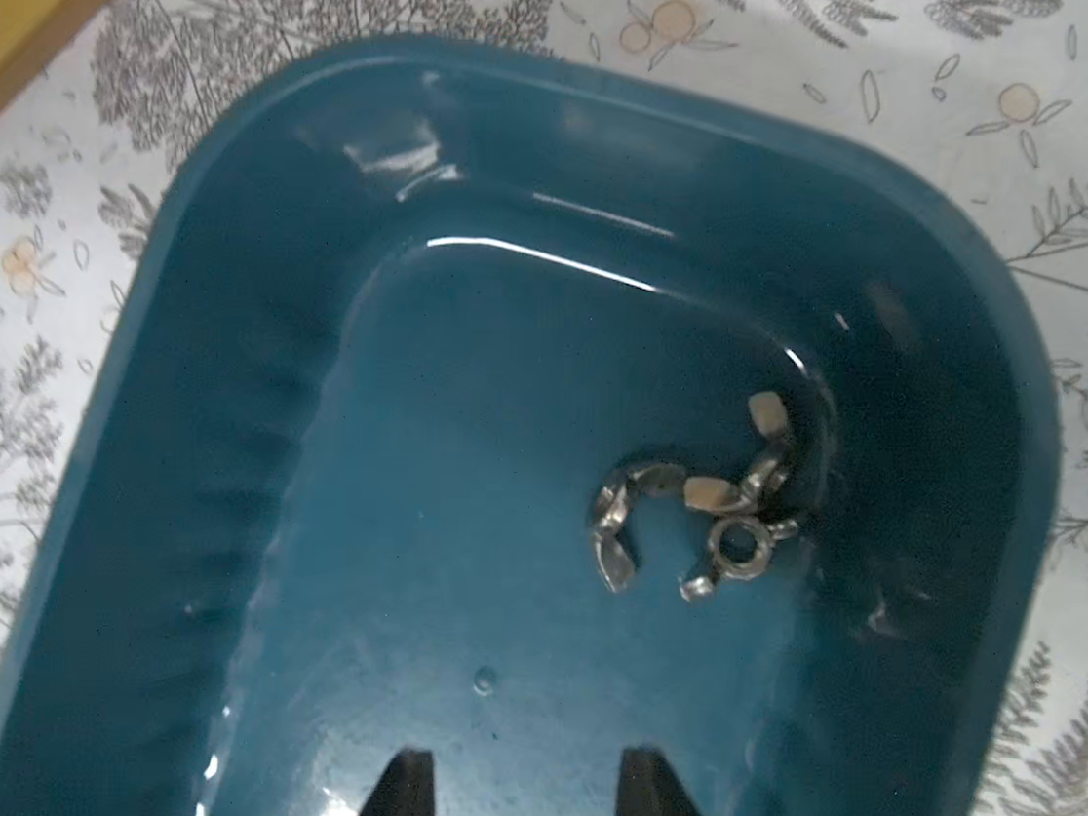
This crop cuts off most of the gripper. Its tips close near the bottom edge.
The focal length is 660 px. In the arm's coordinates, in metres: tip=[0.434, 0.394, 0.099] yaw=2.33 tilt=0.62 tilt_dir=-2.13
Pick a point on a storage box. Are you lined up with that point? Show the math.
Storage box: at (204, 438)
Where the gripper would land if lowered vertically: (578, 670)
Gap right in the picture ≈ -0.083 m
Gap up in the picture ≈ 0.052 m
Picture right, in the arm's axes = (cos(yaw), sin(yaw)) = (cos(2.33), sin(2.33)) = (-0.688, 0.725)
Picture up, in the arm's axes = (-sin(yaw), cos(yaw)) = (-0.725, -0.688)
Move = gap right × picture right + gap up × picture up = -0.083 × (-0.688, 0.725) + 0.052 × (-0.725, -0.688) = (0.019, -0.096) m
Target = tip + move = (0.434, 0.394) + (0.019, -0.096) = (0.453, 0.298) m
Length of the move = √(0.019² + (-0.096)²) = 0.098 m
Lined up (within 0.02 m)? 0.098 ≥ 0.02, so no
